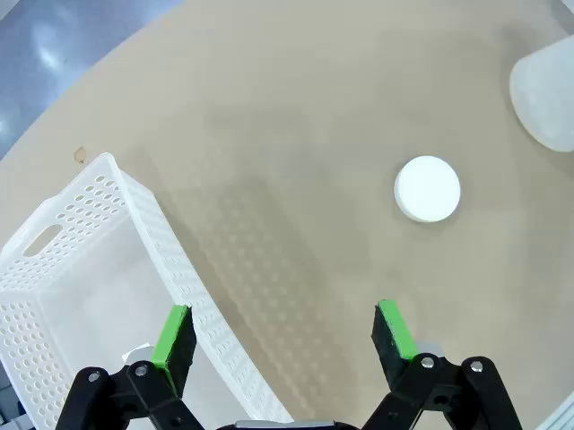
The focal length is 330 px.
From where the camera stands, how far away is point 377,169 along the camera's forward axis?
0.256 meters

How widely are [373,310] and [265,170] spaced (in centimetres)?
14.2

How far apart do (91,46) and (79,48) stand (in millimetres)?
104

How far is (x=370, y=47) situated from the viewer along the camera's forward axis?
271 millimetres

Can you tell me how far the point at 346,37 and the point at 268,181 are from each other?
162 mm

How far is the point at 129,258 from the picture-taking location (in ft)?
0.874

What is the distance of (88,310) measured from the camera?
26.6cm

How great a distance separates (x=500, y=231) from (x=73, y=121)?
0.441 meters

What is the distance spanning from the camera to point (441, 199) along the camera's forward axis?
0.769 feet

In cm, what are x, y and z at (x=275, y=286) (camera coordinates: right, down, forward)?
(-0.8, 5.2, 25.2)

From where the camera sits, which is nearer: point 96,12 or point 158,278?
point 158,278

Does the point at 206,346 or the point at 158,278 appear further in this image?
the point at 158,278

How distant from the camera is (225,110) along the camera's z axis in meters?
0.276

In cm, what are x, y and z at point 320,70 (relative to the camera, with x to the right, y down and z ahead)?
(3.1, -13.7, 27.2)

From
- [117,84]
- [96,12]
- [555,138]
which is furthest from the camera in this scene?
[96,12]

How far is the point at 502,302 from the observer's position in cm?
23.0

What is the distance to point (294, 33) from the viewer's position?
280 mm

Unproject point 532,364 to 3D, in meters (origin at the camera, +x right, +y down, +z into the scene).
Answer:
(0.228, 0.133, 0.217)

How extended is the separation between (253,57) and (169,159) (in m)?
0.123

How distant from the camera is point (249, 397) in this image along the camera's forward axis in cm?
19.0

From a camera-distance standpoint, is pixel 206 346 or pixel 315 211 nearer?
pixel 206 346

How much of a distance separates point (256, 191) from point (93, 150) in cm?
18.1

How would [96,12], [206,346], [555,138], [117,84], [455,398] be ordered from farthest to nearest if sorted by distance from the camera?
1. [96,12]
2. [117,84]
3. [555,138]
4. [206,346]
5. [455,398]
